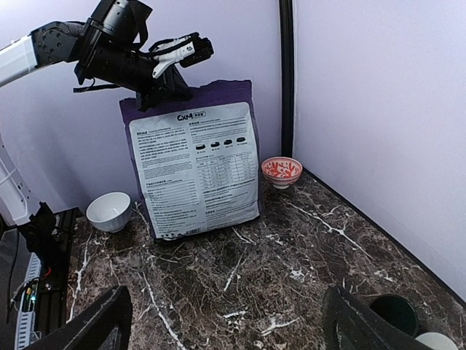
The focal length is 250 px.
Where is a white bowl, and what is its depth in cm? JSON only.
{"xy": [107, 205], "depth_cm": 59.1}
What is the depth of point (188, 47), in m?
0.320
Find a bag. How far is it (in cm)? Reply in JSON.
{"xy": [194, 147], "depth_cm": 46.4}
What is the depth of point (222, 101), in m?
0.461
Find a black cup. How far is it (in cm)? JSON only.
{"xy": [392, 308], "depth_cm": 28.6}
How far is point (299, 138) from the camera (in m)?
0.796
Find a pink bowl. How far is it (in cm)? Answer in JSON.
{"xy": [288, 167], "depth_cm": 71.4}
